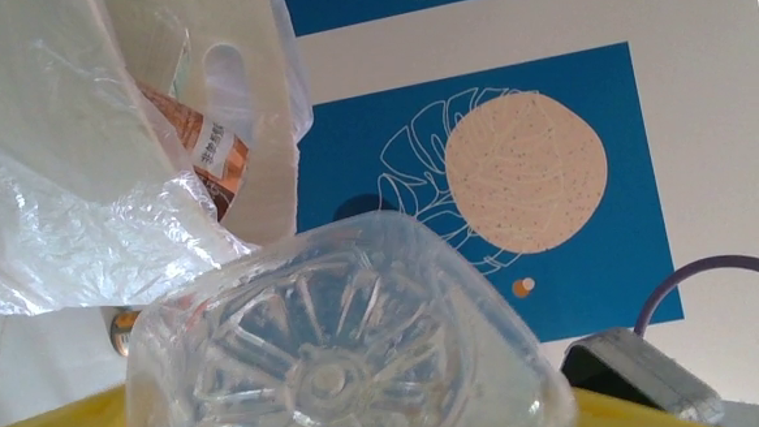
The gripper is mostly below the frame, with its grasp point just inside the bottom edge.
Prompt: Compute the distance along the gripper's forward axis from the finger tips to the floppy liner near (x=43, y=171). Answer in centimetres. Answer in a sentence.
Response: That'd be 4.8 cm.

Prompt: To grab the floppy liner, do I steer left or right? Tell me briefly.
Response: Left for the floppy liner.

